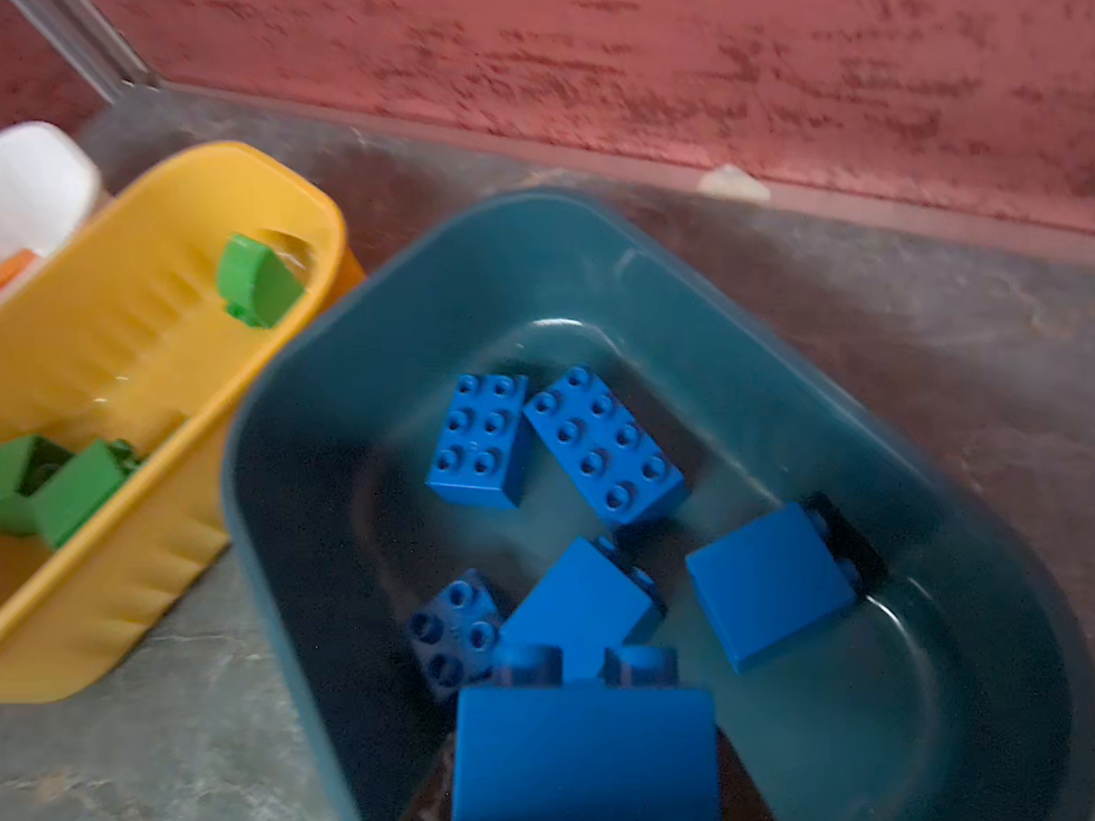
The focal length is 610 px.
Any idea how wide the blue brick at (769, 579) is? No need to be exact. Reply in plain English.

I'd estimate 40 mm.

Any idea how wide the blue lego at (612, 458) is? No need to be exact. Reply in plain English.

I'd estimate 30 mm.

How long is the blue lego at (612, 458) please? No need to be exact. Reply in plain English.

My estimate is 65 mm.

